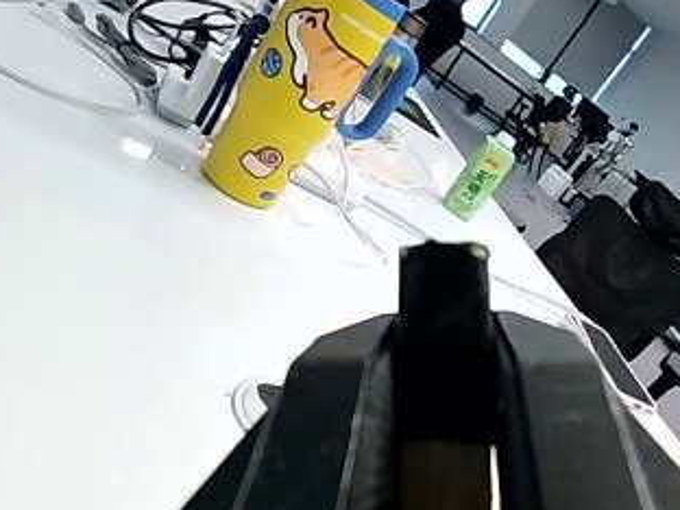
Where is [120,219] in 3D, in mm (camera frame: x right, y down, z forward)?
(-139, -22, 457)

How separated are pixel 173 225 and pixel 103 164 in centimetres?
7.1

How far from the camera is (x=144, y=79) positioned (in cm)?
69.8

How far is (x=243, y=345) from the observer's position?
0.411 m

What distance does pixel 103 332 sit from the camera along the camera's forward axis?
0.355m

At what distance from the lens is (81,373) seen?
0.323m

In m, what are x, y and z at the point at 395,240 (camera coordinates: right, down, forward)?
(0.063, -0.015, 0.734)

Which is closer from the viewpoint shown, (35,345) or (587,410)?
(587,410)

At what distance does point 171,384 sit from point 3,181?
16.9 centimetres

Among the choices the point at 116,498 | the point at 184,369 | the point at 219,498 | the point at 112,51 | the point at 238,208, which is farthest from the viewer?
the point at 112,51

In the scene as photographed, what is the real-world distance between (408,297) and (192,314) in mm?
335

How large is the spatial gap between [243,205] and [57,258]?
216mm

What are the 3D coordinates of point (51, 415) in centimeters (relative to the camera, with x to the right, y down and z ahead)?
(-11.9, 6.8, 29.5)

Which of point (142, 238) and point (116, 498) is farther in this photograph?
point (142, 238)

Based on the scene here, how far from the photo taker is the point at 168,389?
0.344m

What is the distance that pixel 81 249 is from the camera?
1.328 feet

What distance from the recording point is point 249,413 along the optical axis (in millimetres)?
356

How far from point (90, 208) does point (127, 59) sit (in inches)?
12.34

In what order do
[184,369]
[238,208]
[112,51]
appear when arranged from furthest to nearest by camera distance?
[112,51] → [238,208] → [184,369]

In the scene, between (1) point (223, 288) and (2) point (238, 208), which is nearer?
(1) point (223, 288)

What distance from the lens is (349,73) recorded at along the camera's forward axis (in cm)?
54.5

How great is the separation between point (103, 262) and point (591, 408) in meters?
0.376

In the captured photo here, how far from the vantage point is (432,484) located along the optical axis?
8.3cm
